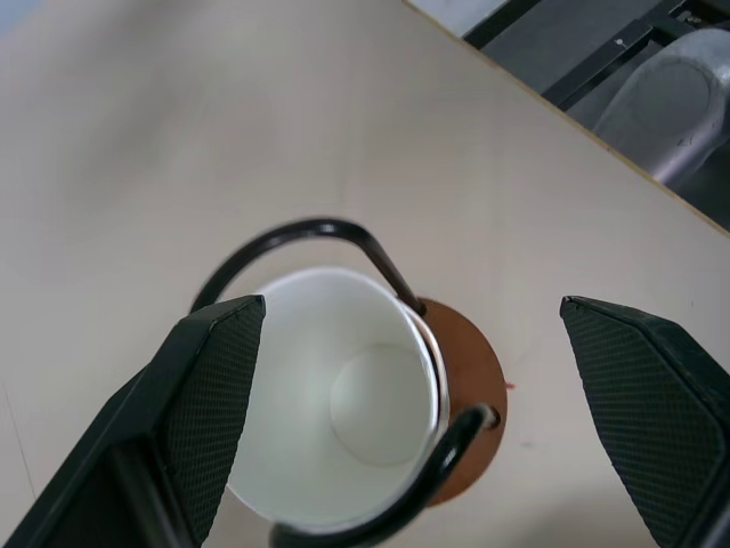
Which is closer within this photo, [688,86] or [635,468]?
[635,468]

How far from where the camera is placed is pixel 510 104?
0.267 meters

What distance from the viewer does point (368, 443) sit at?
0.229 meters

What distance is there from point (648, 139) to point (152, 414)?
0.440m

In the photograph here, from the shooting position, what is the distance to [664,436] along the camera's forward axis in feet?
0.222

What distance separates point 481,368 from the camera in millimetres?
221

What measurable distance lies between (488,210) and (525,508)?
150 millimetres

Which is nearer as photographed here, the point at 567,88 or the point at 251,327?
the point at 251,327

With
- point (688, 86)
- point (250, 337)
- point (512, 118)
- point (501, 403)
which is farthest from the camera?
point (688, 86)

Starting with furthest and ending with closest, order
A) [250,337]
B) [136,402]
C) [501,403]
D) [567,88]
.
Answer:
[567,88], [501,403], [250,337], [136,402]

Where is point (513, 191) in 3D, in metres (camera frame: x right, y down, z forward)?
(0.083, -0.048, 0.252)

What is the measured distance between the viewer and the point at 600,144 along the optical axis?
0.809ft

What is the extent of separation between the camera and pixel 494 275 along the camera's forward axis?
0.787 ft

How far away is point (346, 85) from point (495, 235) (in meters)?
0.147

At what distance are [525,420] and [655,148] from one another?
0.970ft

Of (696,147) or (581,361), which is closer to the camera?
(581,361)

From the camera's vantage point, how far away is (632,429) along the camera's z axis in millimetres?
76

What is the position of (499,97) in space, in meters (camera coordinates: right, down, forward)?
(0.080, -0.109, 0.271)

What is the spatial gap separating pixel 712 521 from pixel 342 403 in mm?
190

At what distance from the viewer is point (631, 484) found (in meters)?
0.077

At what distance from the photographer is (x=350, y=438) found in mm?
232

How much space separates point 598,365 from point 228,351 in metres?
0.071

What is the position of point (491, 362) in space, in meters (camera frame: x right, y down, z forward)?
(0.061, 0.042, 0.221)
